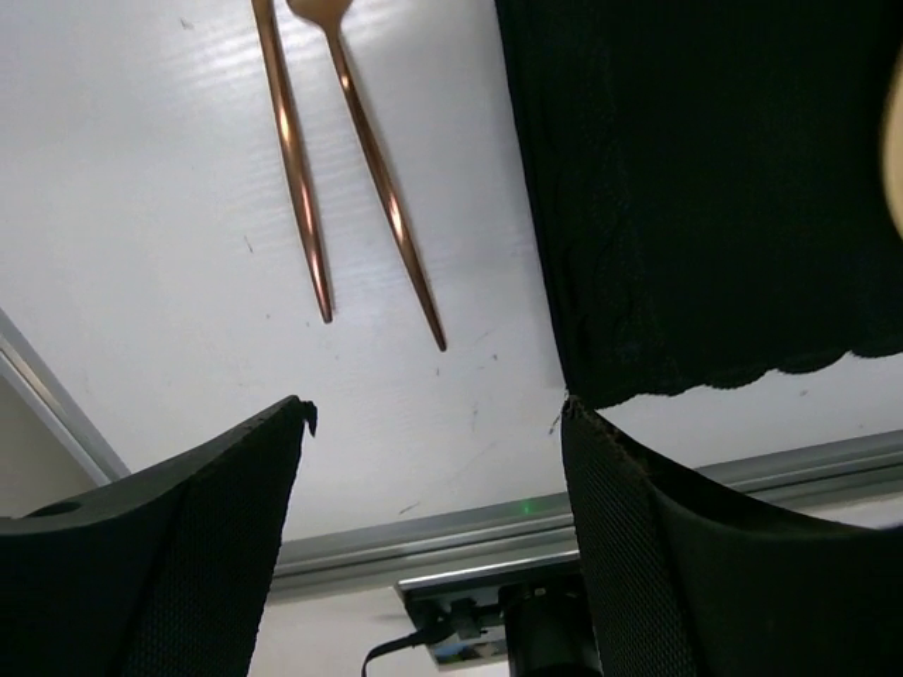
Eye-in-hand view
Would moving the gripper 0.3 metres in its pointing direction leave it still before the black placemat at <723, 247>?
nope

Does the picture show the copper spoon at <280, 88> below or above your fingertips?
above

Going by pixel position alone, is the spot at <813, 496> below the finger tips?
yep

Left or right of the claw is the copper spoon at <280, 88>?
left

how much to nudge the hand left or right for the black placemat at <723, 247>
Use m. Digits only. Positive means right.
0.131

